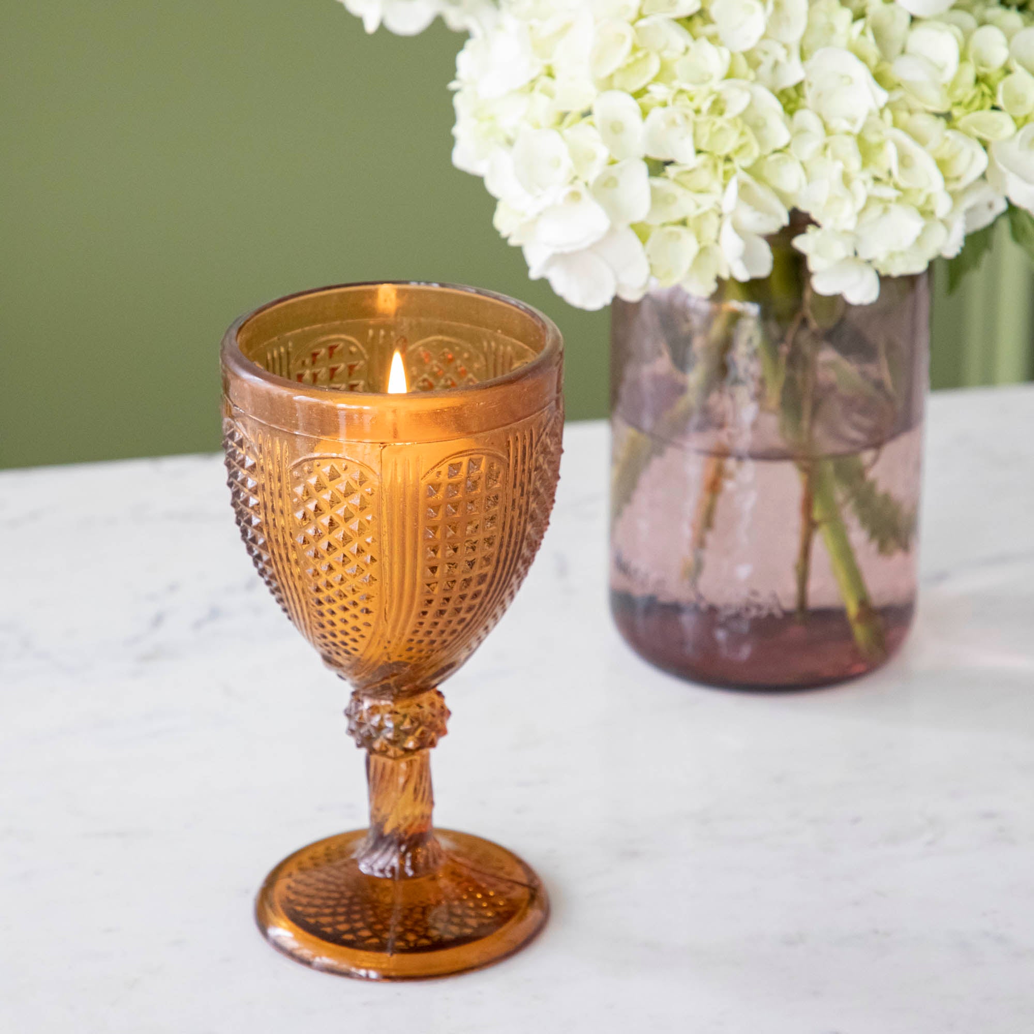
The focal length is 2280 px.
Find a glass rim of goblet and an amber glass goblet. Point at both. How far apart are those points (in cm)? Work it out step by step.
Glass rim of goblet: at (400, 398), depth ≈ 53.2 cm
Amber glass goblet: at (393, 583), depth ≈ 54.7 cm
Difference in the image plane ≈ 4.4 cm
Depth difference = 54.7 − 53.2 = 1.5 cm
Distance = √(difference in the image plane² + depth difference²) = √(4.4² + 1.5²) = 4.6 cm
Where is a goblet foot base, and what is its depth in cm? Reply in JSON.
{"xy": [400, 910], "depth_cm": 60.1}
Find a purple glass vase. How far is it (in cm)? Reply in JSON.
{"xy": [768, 476], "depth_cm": 71.1}
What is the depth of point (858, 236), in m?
0.643
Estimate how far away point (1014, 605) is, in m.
0.791
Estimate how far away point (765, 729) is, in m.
0.707
